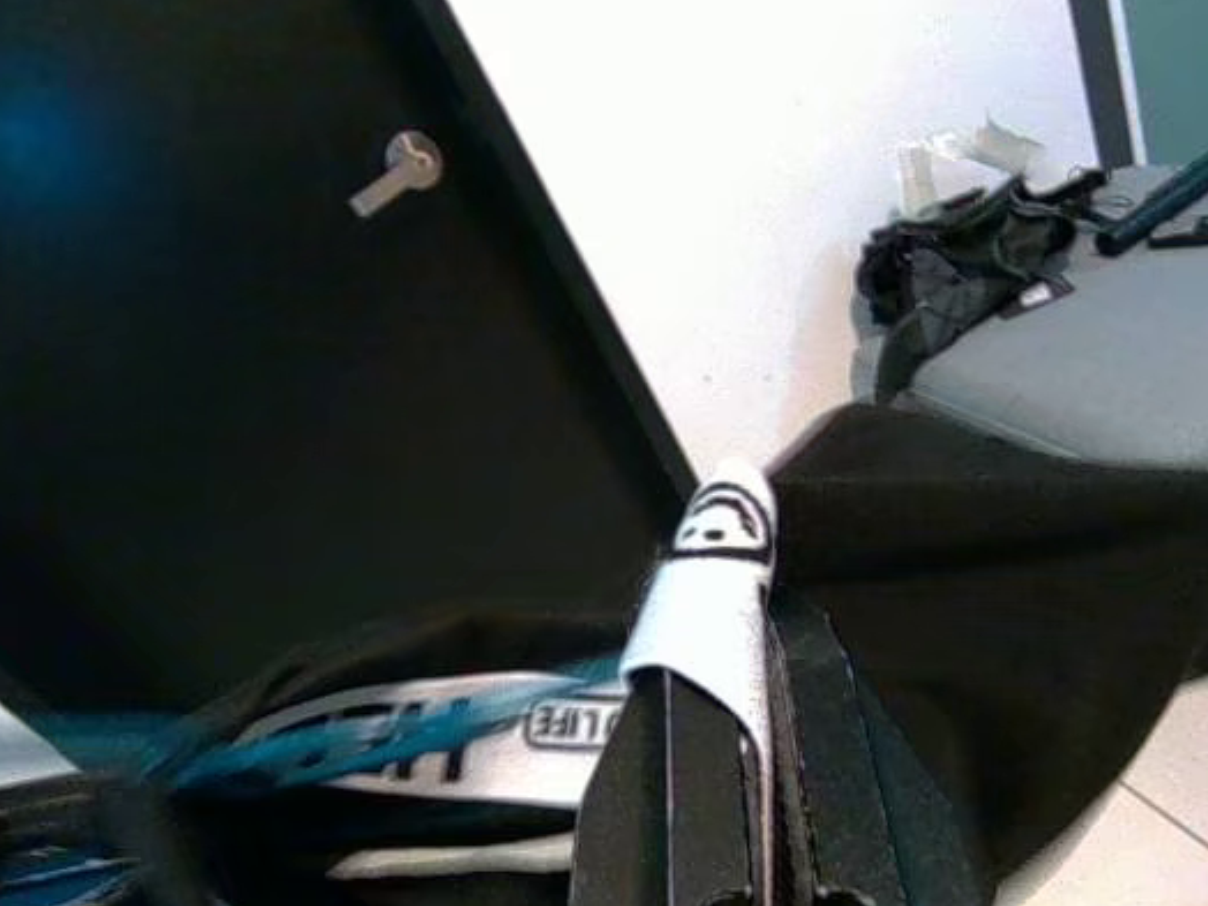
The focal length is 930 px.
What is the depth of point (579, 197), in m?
1.068
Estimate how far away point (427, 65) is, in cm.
104.5
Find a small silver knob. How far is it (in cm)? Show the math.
Position in the image: (399, 167)
Opposite edges: (382, 208), (429, 140)
Size in pixels = sqrt((429 - 382)^2 + (208 - 140)^2) = 83 px
Real size: about 9.6 cm
Distance = focal length * real size / size in pixels = 930 * 9.6 / 83 = 107.6 cm
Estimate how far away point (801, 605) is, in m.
0.099
